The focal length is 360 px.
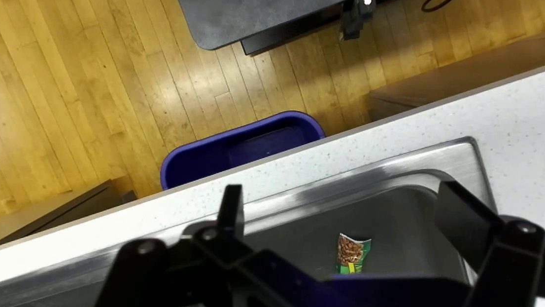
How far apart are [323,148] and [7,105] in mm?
1405

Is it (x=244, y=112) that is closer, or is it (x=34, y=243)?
(x=34, y=243)

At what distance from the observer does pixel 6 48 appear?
1301 mm

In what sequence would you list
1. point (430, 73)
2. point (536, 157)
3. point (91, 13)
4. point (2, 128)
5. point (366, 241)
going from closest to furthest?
point (536, 157) < point (366, 241) < point (430, 73) < point (91, 13) < point (2, 128)

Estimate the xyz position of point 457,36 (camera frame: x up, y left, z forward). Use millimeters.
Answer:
(393, -623, 1217)

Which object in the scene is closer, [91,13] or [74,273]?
[74,273]

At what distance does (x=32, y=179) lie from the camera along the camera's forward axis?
139.3cm

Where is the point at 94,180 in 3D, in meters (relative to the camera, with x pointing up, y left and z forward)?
(-0.103, 0.682, 1.380)

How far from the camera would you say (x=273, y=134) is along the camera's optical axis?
1.069 m

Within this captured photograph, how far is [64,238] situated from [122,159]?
3.098 ft

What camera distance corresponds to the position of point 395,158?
0.420 metres

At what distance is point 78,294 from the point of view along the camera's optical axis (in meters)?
0.491

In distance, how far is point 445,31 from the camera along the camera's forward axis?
1.217 m

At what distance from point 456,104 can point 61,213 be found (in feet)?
3.682

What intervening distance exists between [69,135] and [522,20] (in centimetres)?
164.1

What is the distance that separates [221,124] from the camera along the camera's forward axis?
1.315m

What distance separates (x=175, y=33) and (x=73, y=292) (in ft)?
3.240

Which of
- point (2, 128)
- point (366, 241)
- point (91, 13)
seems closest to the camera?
point (366, 241)

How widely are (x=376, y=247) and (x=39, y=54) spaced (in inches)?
52.81

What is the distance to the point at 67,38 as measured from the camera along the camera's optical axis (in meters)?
1.285

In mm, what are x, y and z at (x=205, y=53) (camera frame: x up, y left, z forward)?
(354, 236, 1272)

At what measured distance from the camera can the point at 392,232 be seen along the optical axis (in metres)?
0.568

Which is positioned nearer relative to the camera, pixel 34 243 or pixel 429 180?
pixel 429 180
